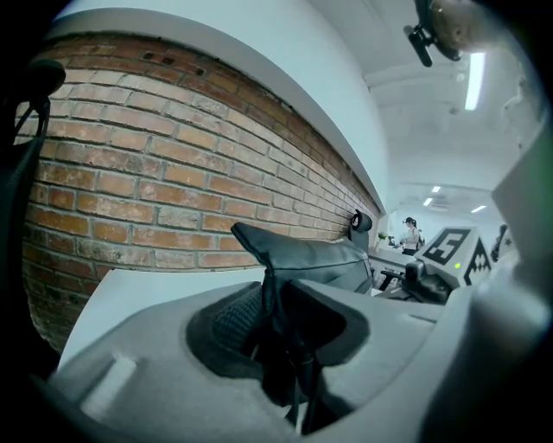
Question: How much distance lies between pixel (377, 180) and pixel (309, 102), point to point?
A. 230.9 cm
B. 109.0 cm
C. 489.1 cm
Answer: B.

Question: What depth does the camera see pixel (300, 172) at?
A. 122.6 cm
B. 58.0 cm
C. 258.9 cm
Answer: B.

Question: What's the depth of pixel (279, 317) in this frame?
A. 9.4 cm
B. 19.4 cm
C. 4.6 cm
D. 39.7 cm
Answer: A.

